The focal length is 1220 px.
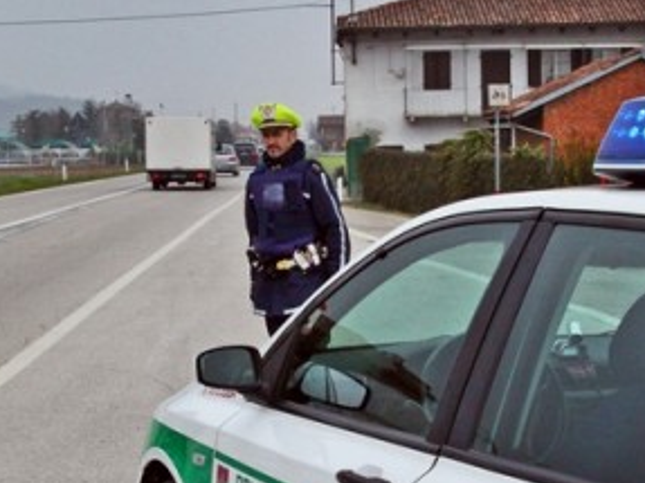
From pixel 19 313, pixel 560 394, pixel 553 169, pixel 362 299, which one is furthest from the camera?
pixel 553 169

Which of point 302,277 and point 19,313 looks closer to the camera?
point 302,277

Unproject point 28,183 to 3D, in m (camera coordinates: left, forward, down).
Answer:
(12.21, 50.40, -2.42)

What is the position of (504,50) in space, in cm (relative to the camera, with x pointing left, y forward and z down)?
(-721, 4924, -757)

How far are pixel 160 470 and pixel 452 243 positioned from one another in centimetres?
140

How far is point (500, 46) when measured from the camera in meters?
49.3

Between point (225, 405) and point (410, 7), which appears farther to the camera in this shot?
point (410, 7)

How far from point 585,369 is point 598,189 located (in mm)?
377

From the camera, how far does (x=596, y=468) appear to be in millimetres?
2181

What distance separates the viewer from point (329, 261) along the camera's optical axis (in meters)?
6.67

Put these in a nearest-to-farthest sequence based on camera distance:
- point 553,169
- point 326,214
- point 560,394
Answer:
point 560,394 → point 326,214 → point 553,169

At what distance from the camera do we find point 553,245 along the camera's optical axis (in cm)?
246

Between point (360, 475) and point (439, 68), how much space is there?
157ft

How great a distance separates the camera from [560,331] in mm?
2534

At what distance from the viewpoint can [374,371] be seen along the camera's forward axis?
3.06 metres

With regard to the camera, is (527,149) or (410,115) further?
(410,115)

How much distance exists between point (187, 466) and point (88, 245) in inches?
662

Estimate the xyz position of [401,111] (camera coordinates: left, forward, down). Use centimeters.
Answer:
(-316, 4983, -525)

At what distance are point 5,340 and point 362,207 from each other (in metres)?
20.9

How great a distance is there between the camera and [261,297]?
22.2 ft

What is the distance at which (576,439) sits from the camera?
229cm

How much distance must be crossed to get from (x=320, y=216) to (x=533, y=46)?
4407cm

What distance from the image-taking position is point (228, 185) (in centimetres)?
5508
